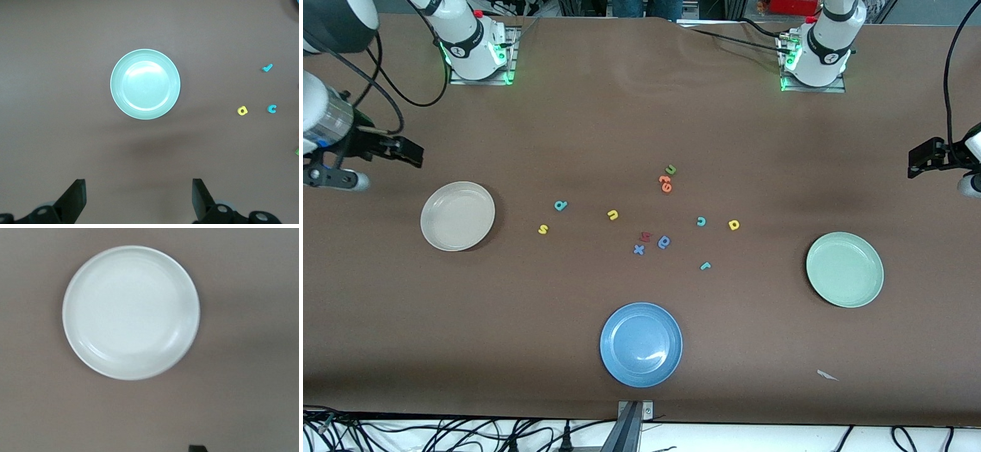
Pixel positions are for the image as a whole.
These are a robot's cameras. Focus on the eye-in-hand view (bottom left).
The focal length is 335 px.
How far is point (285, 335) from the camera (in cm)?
52.4
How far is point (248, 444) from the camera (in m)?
0.572
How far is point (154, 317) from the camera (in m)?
0.505
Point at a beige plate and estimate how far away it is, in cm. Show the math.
Location: (132, 312)
Edge pixels: (62, 312), (200, 312)
Size in pixels = 200 - 62 = 138 px
Actual size: about 20.1 cm
Depth = focal length * actual size / size in pixels = 335 * 20.1 / 138 = 48.8 cm
